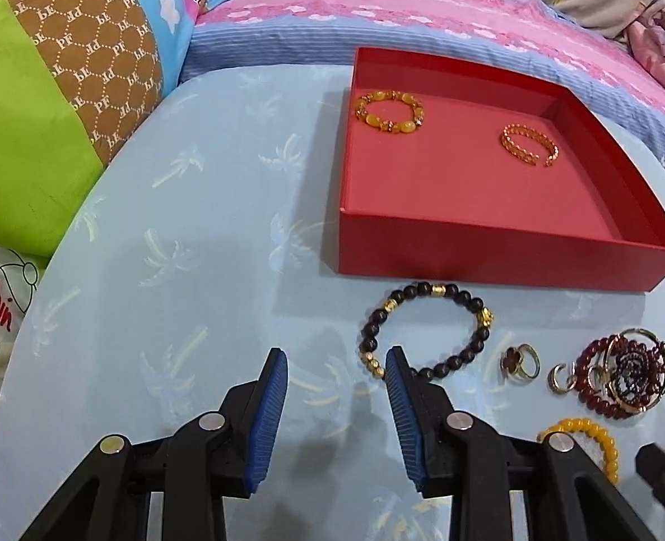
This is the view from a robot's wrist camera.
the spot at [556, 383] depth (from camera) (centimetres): 15.0
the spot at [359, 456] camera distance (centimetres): 13.7
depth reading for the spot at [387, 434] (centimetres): 14.3
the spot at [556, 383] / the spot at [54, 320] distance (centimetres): 30.2
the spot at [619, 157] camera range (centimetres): 20.9
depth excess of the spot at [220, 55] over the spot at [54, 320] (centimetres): 23.3
